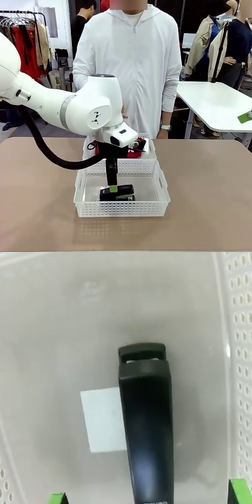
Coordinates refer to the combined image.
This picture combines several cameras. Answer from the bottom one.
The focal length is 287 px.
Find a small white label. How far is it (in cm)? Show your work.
Pixel: (101, 420)
Opposite edges: (99, 389), (108, 452)
Span in pixels = sqrt((108 - 99)^2 + (452 - 389)^2) = 64 px
Actual span: about 5.0 cm
Distance = focal length * actual span / span in pixels = 287 * 5.0 / 64 = 22.4 cm
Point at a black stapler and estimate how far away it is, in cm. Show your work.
Pixel: (146, 427)
Opposite edges: (124, 429), (172, 427)
Span in pixels = sqrt((172 - 124)^2 + (429 - 427)^2) = 48 px
Actual span: about 2.8 cm
Distance = focal length * actual span / span in pixels = 287 * 2.8 / 48 = 16.7 cm
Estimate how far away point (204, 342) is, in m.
0.195
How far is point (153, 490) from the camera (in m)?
0.186
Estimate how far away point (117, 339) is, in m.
0.198
